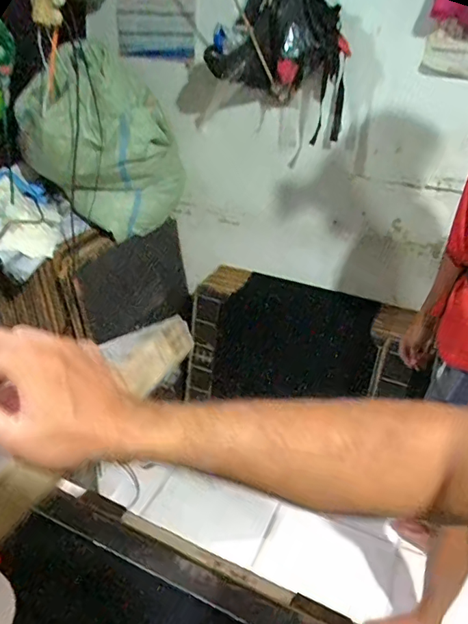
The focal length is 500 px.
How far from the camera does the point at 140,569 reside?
2.279ft

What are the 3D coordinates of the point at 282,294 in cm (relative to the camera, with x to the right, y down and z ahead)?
(17.6, -6.3, 178.4)

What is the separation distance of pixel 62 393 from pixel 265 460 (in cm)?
14.8

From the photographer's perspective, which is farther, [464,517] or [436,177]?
[436,177]

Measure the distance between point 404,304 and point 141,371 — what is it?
56.46 inches

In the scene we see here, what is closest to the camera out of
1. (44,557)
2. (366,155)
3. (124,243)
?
(44,557)

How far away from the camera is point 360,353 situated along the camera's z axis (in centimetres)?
167.8

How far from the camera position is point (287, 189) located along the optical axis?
5.985ft

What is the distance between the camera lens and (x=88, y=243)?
1566mm

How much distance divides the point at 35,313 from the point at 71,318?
0.390ft

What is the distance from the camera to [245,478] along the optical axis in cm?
35.6

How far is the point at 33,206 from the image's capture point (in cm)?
158.3

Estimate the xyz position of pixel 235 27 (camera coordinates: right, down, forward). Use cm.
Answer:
(0.5, -78.0, 136.0)

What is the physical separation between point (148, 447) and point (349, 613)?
132.1 centimetres

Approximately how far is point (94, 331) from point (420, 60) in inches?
46.07

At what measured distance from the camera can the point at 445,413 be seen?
13.56 inches

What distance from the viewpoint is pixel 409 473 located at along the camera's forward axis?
1.087ft

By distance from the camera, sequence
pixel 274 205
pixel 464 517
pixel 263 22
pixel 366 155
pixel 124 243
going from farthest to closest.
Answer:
pixel 274 205, pixel 124 243, pixel 366 155, pixel 263 22, pixel 464 517

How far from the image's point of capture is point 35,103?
57.64 inches

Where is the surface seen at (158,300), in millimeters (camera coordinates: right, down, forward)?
(-277, -44, 1817)

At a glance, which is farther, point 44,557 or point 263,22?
point 263,22

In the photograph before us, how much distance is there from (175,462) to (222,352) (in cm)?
153.1
